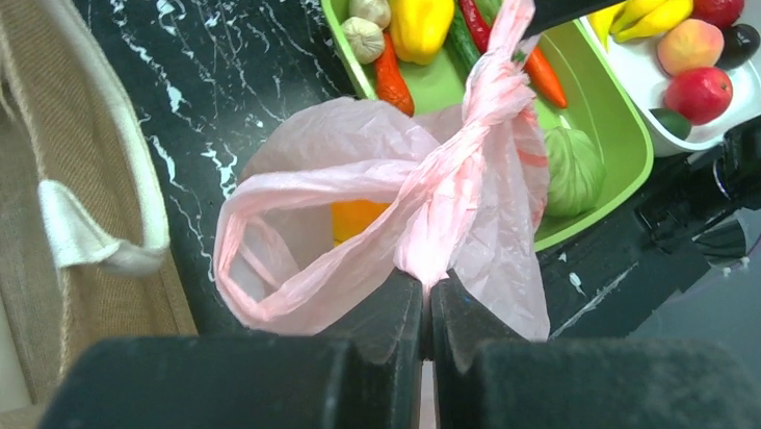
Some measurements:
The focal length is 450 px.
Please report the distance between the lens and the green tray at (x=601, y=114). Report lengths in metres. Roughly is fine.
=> about 0.54 m
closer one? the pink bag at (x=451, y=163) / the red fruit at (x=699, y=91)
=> the pink bag
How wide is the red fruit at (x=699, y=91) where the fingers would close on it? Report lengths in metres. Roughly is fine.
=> about 0.07 m
